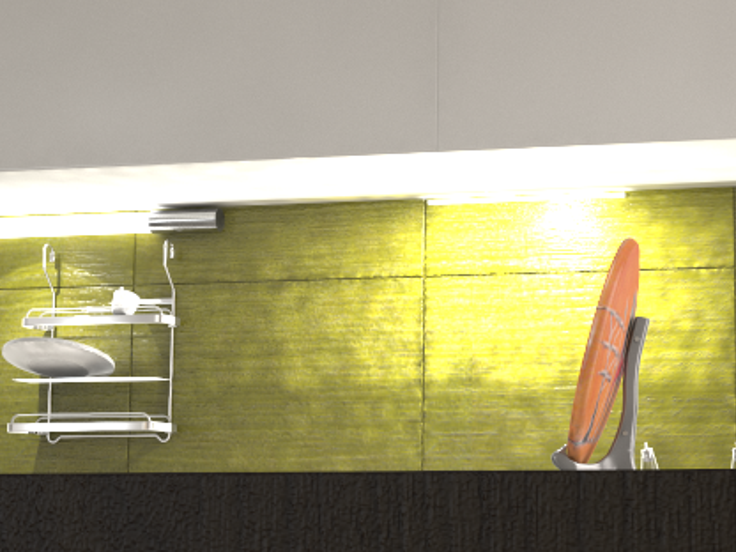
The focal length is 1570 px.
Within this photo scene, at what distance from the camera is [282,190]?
2616 millimetres

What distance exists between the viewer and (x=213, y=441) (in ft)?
8.90

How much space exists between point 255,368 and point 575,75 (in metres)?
0.80

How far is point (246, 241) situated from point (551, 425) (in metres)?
0.62

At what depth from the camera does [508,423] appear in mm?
2554

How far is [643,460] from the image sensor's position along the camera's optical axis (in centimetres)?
235

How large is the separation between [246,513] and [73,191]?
78.9 inches

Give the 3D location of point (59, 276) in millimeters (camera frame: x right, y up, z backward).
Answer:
(-534, -3, -2848)

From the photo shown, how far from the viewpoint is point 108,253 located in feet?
9.26

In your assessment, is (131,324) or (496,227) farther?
(131,324)

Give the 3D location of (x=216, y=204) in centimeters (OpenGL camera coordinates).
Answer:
(-25, 12, -275)

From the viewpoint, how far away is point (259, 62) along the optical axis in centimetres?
241

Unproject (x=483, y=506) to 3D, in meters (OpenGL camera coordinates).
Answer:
(0.05, -0.10, -0.69)

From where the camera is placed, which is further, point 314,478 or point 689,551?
point 314,478

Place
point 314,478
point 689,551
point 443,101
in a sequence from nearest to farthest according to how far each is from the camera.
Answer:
point 689,551
point 314,478
point 443,101

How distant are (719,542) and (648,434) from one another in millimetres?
1848

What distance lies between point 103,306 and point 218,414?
289 mm

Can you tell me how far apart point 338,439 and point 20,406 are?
586 millimetres

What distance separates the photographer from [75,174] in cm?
253

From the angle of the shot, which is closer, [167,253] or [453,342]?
[453,342]

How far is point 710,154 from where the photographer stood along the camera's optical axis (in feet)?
7.46

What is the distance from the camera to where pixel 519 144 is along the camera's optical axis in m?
2.27

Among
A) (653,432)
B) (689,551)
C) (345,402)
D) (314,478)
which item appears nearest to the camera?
(689,551)
